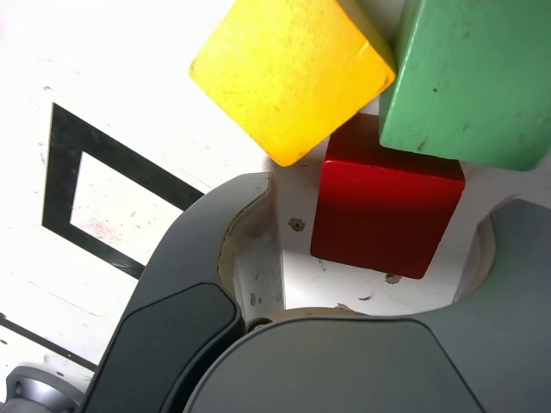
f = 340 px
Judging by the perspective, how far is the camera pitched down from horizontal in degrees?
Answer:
52
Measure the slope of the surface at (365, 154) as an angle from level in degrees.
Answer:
88
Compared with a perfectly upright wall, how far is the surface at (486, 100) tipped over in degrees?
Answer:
87
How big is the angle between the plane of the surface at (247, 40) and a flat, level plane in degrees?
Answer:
1
